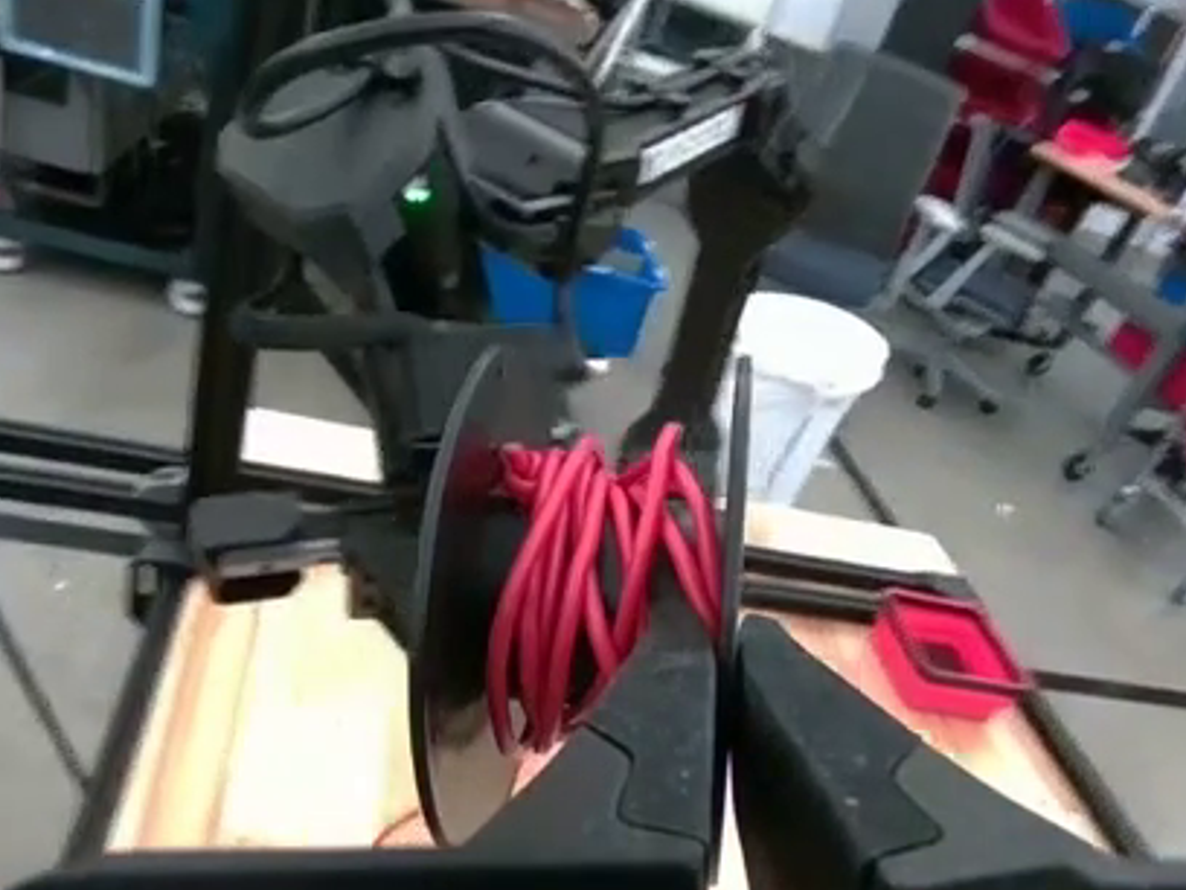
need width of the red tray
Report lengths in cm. 13.7 cm
